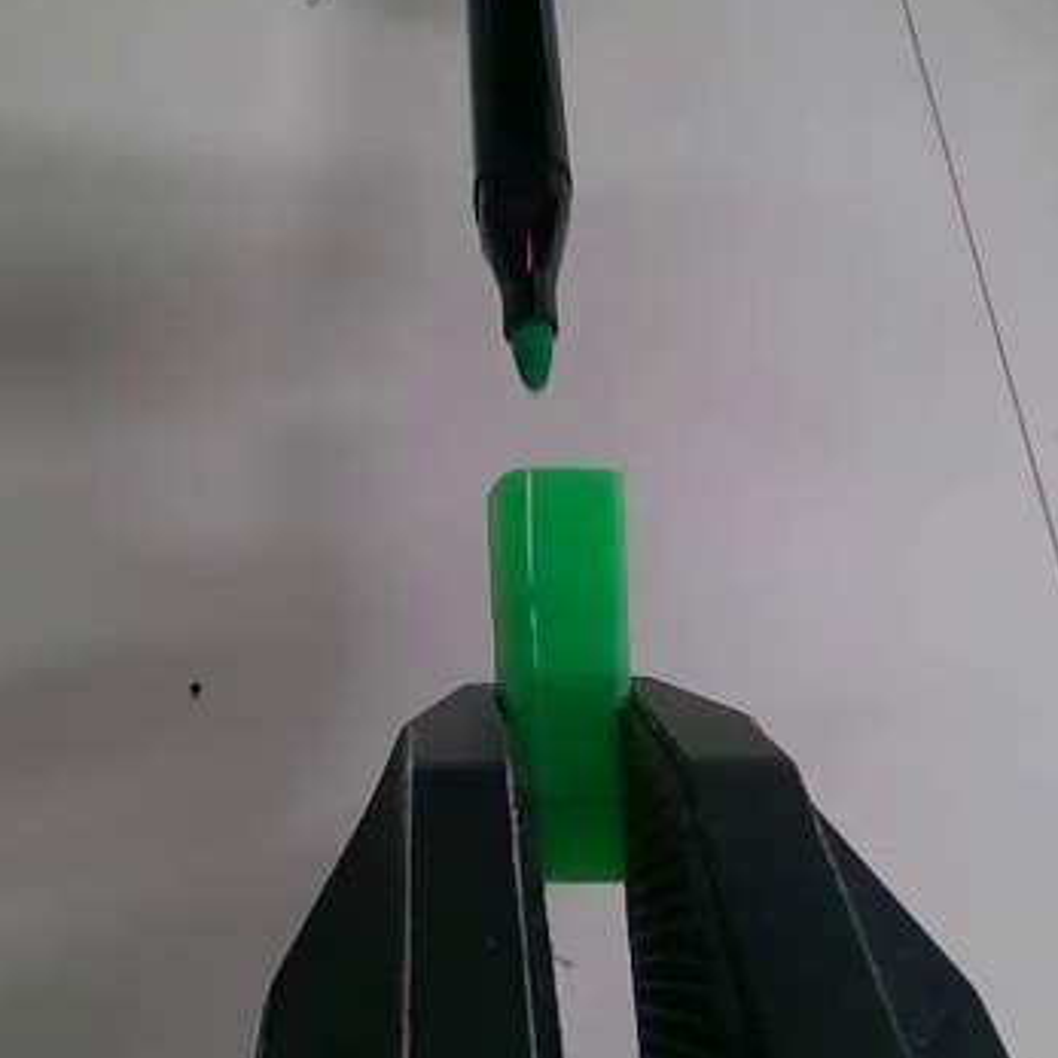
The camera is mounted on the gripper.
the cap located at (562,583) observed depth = 95 mm.
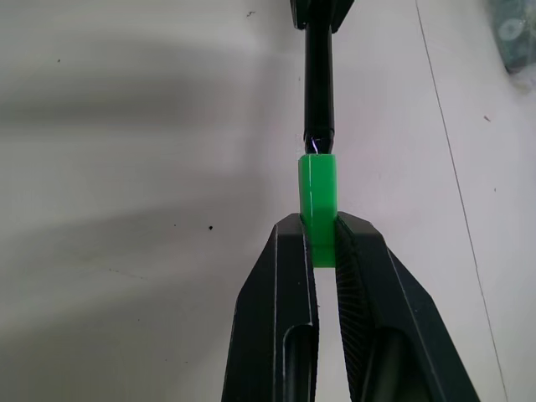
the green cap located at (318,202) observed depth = 98 mm.
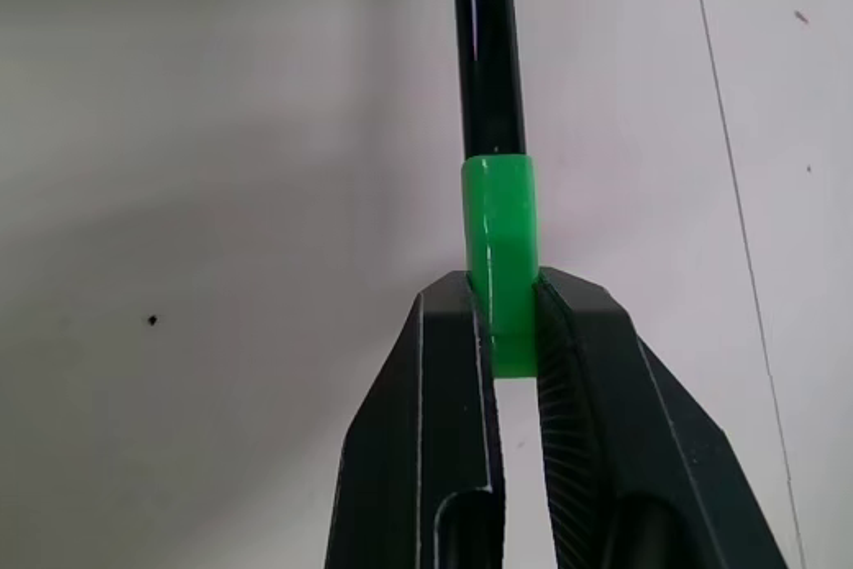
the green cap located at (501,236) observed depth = 96 mm.
